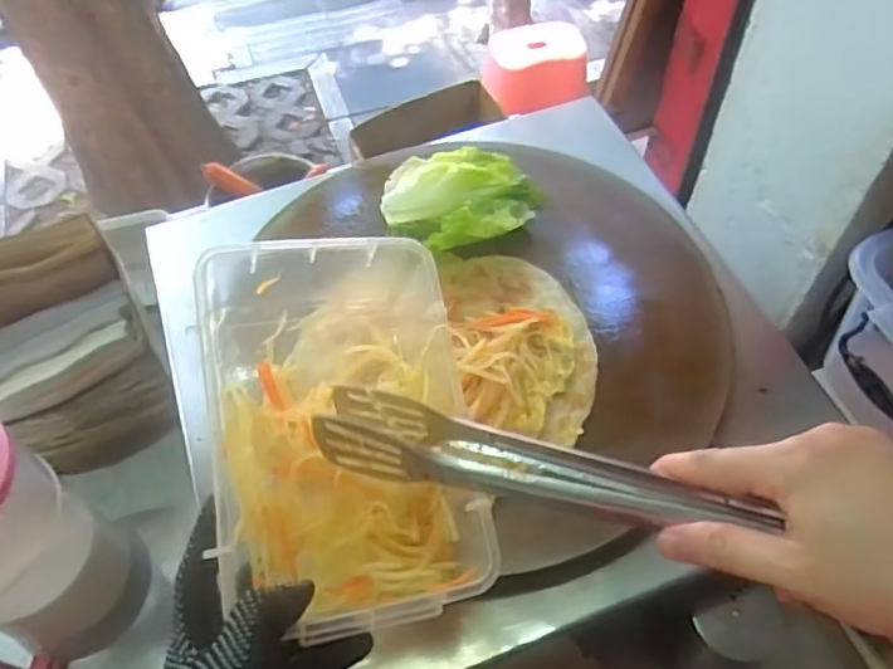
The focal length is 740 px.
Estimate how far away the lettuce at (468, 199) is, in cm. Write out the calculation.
Edges: (383, 217), (529, 177)
Real size ≈ 12.5 cm
Apparent size = √((529 − 383)² + (217 − 177)²) = 151 px
Distance = focal length × real size / apparent size = 740 × 12.5 / 151 = 61.3 cm
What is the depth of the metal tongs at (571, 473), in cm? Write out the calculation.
Edges: (334, 406), (780, 532)
Real size ≈ 22.7 cm
Apparent size = √((780 − 334)² + (532 − 406)²) = 463 px
Distance = focal length × real size / apparent size = 740 × 22.7 / 463 = 36.3 cm
